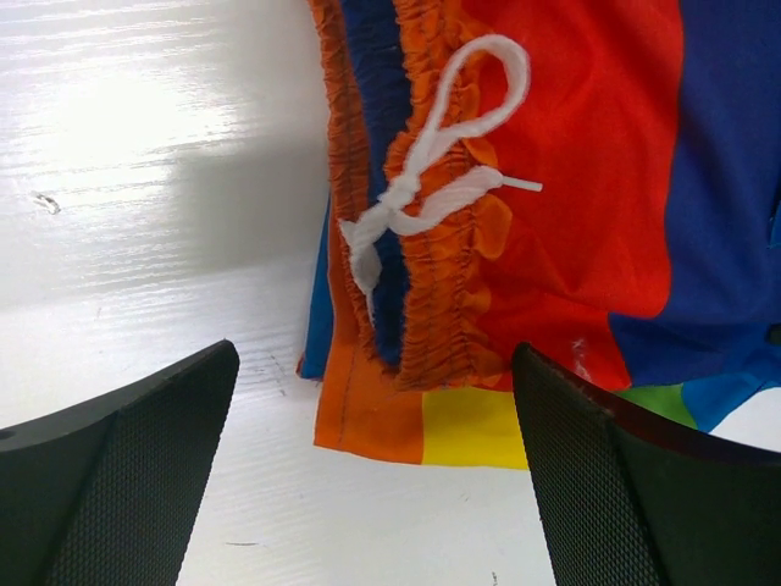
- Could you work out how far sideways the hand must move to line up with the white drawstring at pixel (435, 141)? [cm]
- 1.8 cm to the right
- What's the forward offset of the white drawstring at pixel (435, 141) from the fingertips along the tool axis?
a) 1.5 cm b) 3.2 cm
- b
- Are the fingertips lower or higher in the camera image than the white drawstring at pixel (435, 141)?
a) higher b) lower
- b
